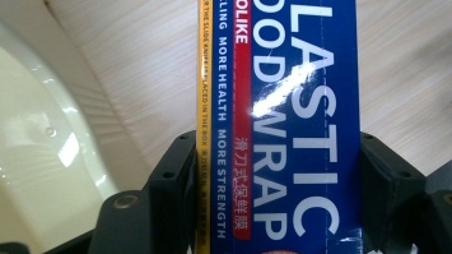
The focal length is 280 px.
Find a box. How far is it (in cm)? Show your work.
Position in the image: (280, 231)
Endpoints: (197, 132), (358, 132)
Size in the image = 358 - 197 = 161 px
Real size ≈ 5.1 cm
Distance = focal length · real size / size in the image = 280 · 5.1 / 161 = 8.9 cm
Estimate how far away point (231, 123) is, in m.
0.087
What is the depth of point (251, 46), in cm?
8.9
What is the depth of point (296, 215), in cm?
8.4
